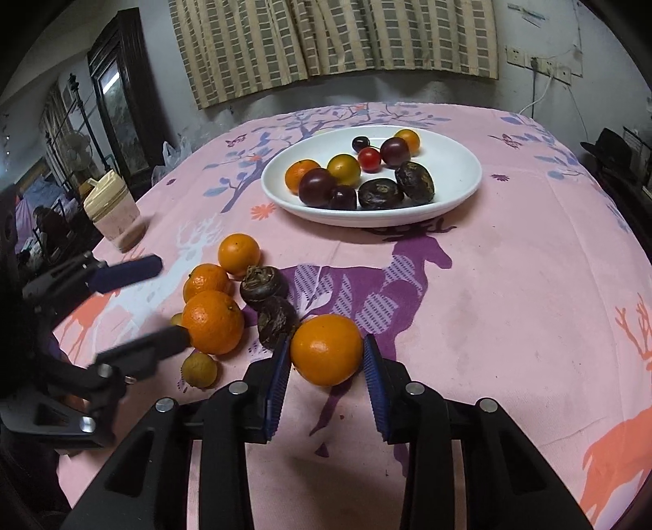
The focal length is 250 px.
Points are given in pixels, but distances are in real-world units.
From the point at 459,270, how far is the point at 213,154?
569 millimetres

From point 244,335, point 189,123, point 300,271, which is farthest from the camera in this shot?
point 189,123

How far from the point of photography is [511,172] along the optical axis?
251mm

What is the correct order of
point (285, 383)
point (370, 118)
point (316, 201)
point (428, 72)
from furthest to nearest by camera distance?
point (428, 72), point (370, 118), point (316, 201), point (285, 383)

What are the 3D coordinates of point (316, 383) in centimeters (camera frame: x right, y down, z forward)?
(-0.6, 5.1, 11.4)

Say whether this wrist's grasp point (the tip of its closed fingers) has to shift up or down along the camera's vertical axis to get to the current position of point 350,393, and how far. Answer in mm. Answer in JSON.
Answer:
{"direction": "down", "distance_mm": 31}

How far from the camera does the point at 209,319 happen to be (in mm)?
144

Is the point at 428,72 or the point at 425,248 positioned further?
the point at 428,72

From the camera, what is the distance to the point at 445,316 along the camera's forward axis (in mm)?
153

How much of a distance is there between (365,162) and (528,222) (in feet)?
0.647

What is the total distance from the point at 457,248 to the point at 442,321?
0.231 feet

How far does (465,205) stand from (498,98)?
3.237 ft

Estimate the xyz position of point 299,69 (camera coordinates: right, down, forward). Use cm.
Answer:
(-10.9, -79.2, 70.7)

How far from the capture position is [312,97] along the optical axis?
0.940m

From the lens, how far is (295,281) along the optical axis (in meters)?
0.200

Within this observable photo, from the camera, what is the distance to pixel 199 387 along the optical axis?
5.69 inches

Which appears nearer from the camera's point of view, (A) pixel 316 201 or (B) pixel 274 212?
(A) pixel 316 201

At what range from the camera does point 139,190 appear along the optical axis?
1343mm

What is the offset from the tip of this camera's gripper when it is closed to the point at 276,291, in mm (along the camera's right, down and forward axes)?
(-38, -27, 50)

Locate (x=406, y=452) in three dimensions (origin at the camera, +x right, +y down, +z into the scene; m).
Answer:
(0.041, 0.092, 0.105)

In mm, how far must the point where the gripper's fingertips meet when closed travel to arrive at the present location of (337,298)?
57

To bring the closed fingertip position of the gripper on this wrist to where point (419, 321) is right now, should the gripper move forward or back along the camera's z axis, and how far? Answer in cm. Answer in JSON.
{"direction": "forward", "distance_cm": 2.6}

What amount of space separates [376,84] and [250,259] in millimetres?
1055

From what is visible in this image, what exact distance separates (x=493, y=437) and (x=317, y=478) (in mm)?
97

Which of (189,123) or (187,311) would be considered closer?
(187,311)

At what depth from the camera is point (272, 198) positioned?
0.739 ft

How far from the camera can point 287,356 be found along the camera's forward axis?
111mm
